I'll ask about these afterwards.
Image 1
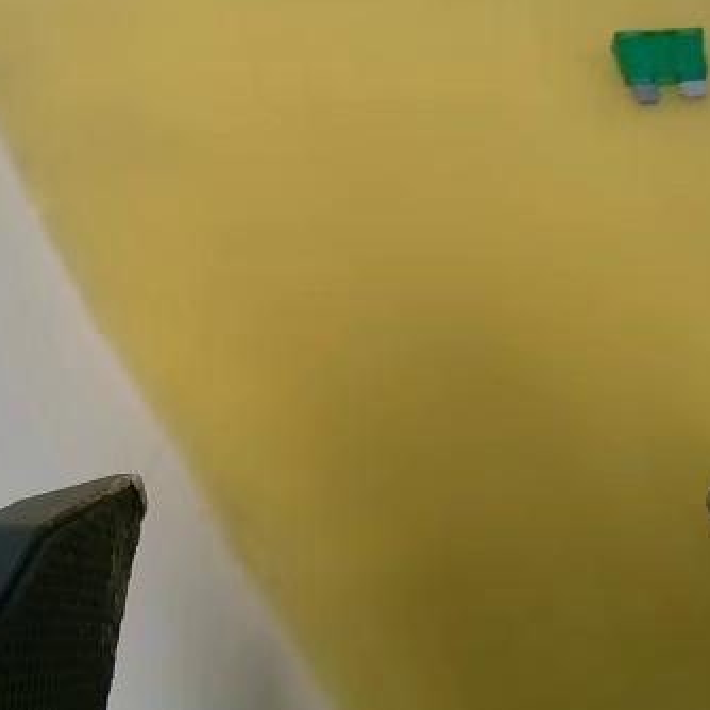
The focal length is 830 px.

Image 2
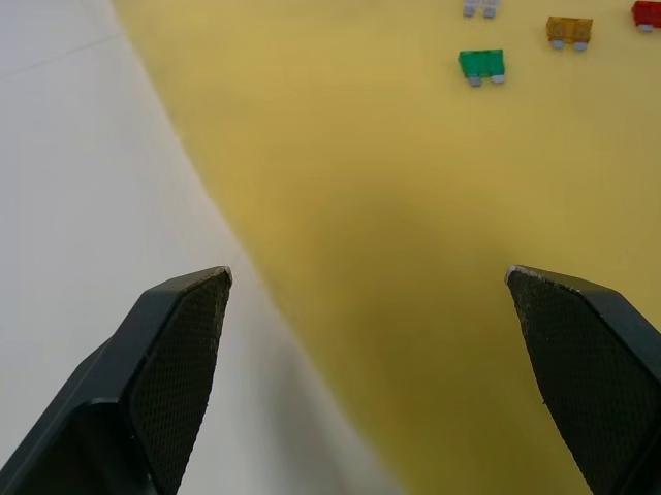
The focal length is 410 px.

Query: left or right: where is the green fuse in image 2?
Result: right
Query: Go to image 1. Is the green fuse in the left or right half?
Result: right
